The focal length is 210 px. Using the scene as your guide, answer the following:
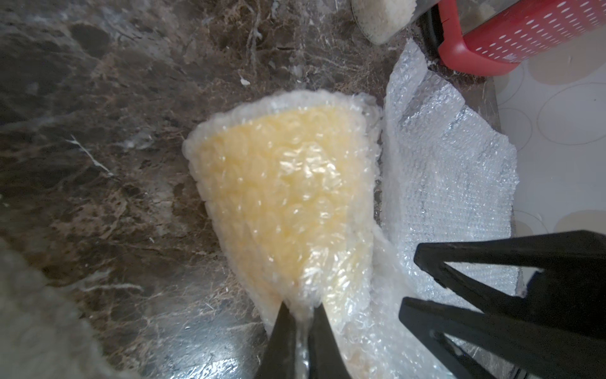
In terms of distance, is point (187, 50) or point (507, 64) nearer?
point (187, 50)

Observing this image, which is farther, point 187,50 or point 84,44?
point 187,50

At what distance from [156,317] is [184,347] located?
25 mm

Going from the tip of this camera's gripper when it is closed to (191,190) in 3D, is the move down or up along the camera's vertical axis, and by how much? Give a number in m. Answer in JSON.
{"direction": "up", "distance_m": 0.050}

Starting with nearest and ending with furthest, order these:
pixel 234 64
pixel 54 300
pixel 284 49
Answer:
pixel 54 300 < pixel 234 64 < pixel 284 49

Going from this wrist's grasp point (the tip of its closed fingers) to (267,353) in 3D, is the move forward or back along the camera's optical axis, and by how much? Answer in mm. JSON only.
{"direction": "back", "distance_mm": 30}

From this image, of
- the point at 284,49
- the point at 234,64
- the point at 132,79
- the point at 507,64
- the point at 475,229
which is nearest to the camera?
the point at 132,79

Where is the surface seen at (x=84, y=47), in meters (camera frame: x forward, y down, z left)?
(0.116, -0.073, 0.118)

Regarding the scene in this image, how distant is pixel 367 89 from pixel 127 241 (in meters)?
0.243

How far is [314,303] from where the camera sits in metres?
0.082

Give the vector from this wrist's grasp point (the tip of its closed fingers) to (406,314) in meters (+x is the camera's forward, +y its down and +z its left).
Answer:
(0.014, 0.010, -0.054)

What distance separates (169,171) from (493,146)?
18.20 inches

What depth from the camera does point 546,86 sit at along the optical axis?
429mm

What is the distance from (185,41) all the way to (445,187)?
33.2cm

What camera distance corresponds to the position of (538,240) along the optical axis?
0.110 meters

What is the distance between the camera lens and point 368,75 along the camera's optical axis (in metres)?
0.235

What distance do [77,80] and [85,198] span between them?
0.059 meters

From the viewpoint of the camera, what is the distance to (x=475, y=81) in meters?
0.388

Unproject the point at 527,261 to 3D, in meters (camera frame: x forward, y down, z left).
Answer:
(0.108, 0.035, -0.117)

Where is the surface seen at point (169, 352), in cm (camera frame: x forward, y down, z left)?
(12.6, 9.1, 7.8)

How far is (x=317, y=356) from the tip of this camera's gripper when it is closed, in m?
0.032

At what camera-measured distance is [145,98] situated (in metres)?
0.129

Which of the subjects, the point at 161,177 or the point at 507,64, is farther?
the point at 507,64

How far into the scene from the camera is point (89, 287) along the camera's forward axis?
4.35 inches

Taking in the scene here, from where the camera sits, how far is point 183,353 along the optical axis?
13.0 centimetres

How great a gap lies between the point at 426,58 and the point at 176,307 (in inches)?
15.50

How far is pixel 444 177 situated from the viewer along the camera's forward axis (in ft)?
0.966
